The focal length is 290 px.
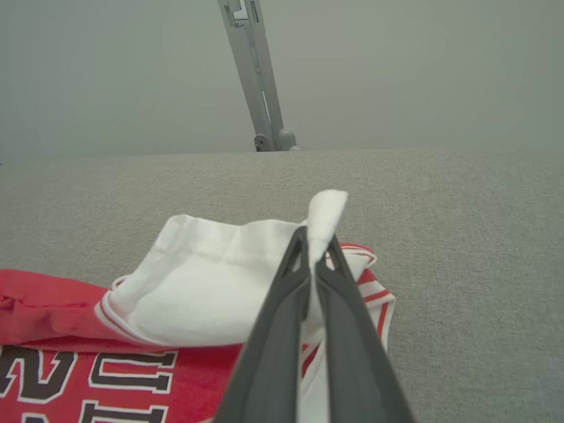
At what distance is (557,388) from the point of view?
0.498ft

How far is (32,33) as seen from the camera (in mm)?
658

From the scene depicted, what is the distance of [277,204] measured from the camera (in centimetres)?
30.5

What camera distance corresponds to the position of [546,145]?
58.0 cm

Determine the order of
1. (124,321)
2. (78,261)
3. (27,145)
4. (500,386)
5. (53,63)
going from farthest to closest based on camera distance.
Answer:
(27,145), (53,63), (78,261), (500,386), (124,321)

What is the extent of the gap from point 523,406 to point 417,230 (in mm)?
140

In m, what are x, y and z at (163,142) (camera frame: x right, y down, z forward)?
(-0.320, -0.187, 0.803)

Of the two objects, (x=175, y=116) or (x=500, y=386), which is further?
(x=175, y=116)

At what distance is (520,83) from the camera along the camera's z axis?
1.682 ft

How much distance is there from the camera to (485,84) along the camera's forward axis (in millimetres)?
530

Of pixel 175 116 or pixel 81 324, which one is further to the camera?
pixel 175 116

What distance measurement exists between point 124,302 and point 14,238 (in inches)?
12.30

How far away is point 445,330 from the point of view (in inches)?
7.35

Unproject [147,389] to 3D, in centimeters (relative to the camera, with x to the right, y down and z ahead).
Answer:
(-8.5, 11.3, 18.5)

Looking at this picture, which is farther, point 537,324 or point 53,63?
point 53,63

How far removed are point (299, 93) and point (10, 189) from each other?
0.54m

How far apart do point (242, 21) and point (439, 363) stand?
2.056 ft

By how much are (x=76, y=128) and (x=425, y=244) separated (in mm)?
956

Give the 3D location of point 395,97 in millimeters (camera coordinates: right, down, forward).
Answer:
(238, -240, 591)

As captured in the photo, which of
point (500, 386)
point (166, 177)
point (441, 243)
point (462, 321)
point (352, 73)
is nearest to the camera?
point (500, 386)

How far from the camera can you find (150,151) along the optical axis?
2.748 feet

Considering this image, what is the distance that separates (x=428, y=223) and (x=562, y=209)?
13.1 cm

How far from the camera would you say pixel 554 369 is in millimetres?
159
